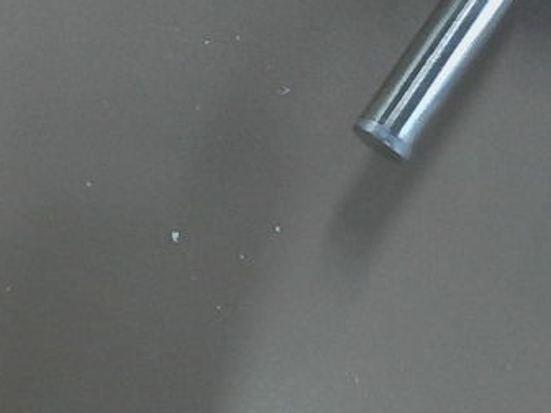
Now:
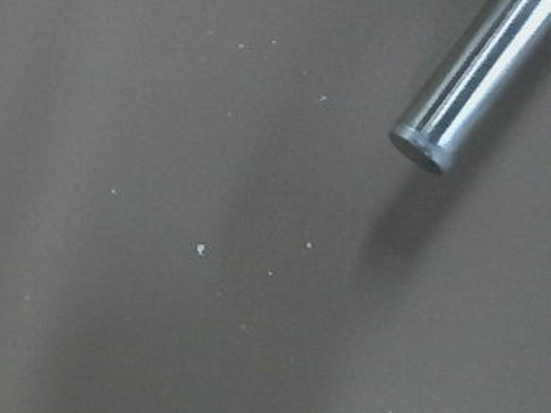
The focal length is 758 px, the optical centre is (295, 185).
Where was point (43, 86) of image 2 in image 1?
[15, 84]
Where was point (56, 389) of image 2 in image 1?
[40, 374]
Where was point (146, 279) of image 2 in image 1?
[124, 266]
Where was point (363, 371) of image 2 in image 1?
[331, 343]
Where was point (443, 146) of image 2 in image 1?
[403, 138]
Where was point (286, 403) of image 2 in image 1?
[260, 377]
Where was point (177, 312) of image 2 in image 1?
[155, 296]
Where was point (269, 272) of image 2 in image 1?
[241, 256]
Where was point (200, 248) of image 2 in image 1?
[175, 235]
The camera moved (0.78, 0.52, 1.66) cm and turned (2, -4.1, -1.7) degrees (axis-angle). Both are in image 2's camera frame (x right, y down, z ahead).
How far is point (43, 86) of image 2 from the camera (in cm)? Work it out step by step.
Match in image 1: (15, 84)
Lens distortion: small
With the camera's turn undone = (15, 84) rotated by (-2, 4.1, 1.7) degrees = (79, 106)
Disparity in x = 79 - 43 = 36 px
Pixels from centre = 79 - 295 = -216 px
Depth = (focal length × move right - pixels from centre × move ahead) / disparity = (758 × 0.78 - (-216) × 1.66) / 36 = (591.24 - (-358.56)) / 36 = 949.8 / 36 = 26.4 cm
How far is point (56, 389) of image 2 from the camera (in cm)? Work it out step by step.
Match in image 1: (40, 374)
Lens distortion: small
With the camera's turn undone = (40, 374) rotated by (-2, 4.1, 1.7) degrees = (91, 391)
Disparity in x = 91 - 56 = 35 px
Pixels from centre = 91 - 295 = -204 px
Depth = (focal length × move right - pixels from centre × move ahead) / disparity = (758 × 0.78 - (-204) × 1.66) / 35 = (591.24 - (-338.64)) / 35 = 929.88 / 35 = 26.6 cm
